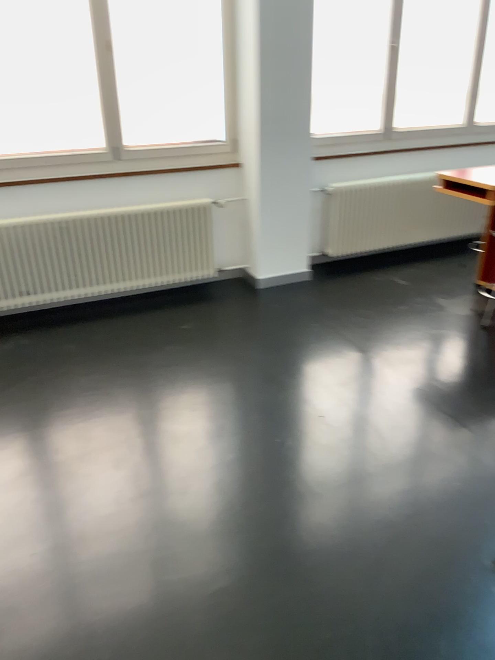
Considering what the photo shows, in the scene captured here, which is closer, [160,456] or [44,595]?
[44,595]

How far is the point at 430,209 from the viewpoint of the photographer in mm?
4812

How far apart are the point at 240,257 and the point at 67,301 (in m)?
1.40

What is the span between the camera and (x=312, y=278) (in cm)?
450

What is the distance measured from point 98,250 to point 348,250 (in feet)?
6.80

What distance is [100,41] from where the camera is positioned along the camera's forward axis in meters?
3.53

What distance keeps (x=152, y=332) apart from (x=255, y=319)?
0.70m

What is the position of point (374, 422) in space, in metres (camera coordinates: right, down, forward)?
(0.61, 0.48, 2.63)

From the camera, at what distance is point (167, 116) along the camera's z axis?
3959 millimetres

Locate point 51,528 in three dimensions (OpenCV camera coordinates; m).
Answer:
(-0.73, 0.77, 2.05)

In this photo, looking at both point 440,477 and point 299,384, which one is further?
point 299,384

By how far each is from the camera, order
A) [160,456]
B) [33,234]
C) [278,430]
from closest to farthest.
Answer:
[160,456], [278,430], [33,234]

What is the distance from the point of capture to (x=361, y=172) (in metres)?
4.63

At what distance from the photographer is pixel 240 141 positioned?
411cm

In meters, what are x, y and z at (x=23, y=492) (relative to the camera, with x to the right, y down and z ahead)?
(-0.91, 0.69, 2.23)

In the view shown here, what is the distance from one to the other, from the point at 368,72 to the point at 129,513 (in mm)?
3885

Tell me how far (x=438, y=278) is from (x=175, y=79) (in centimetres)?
254

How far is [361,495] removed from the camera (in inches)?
86.3

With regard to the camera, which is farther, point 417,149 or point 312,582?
point 417,149

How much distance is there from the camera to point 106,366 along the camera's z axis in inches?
126

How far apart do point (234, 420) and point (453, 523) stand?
3.55 feet

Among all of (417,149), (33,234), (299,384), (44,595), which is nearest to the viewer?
(44,595)

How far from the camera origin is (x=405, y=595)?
1.76 metres
